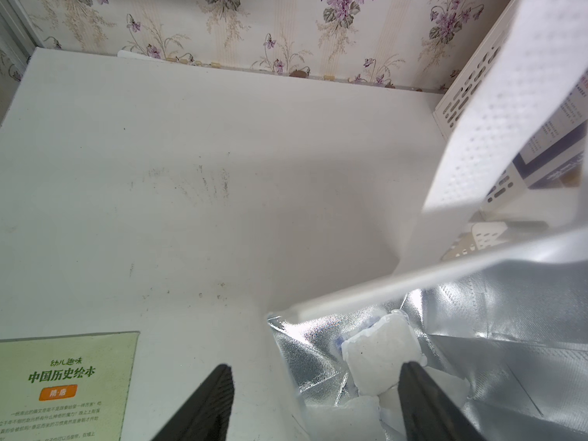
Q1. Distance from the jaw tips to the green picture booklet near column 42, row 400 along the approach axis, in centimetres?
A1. 9.2 cm

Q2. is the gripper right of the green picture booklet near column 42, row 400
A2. yes

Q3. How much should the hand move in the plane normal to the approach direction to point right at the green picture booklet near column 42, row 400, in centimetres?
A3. 26.6 cm to the left, 16.7 cm down

